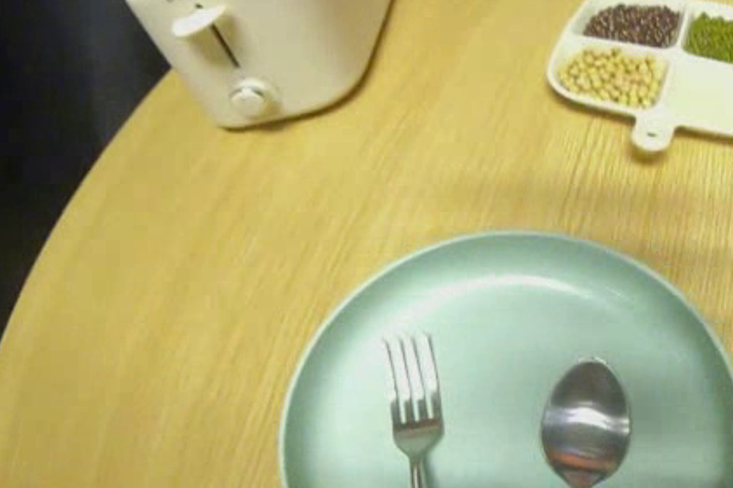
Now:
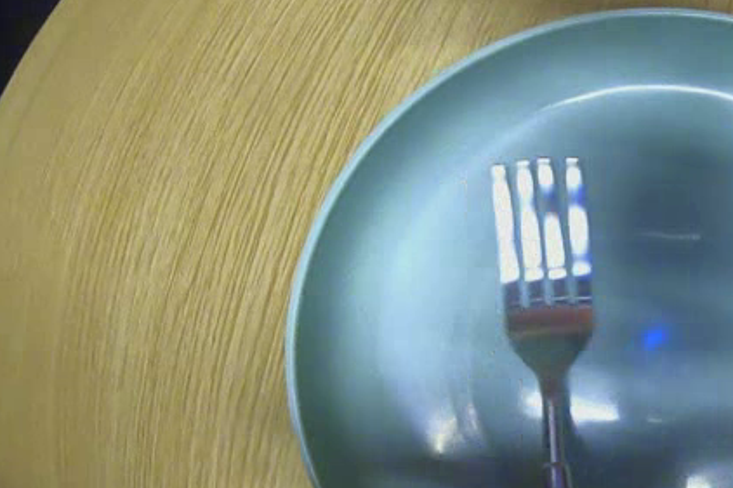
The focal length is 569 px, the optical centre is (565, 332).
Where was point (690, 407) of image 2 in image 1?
[518, 477]
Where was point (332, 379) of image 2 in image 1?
[304, 455]
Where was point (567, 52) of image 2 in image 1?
[445, 264]
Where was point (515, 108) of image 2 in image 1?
[416, 298]
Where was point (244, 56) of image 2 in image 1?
[252, 246]
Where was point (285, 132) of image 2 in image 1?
[281, 305]
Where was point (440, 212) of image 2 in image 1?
[372, 361]
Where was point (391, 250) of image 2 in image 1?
[343, 382]
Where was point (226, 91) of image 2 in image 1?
[241, 270]
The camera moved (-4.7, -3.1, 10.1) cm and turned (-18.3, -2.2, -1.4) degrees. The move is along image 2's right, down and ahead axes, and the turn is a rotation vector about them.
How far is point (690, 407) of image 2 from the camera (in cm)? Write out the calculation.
In image 1: (518, 477)
Lens distortion: too large to triangulate
Estimated depth: about 15.5 cm
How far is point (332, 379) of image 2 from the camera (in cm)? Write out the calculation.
In image 1: (304, 455)
Lens distortion: too large to triangulate
Estimated depth: about 14.6 cm
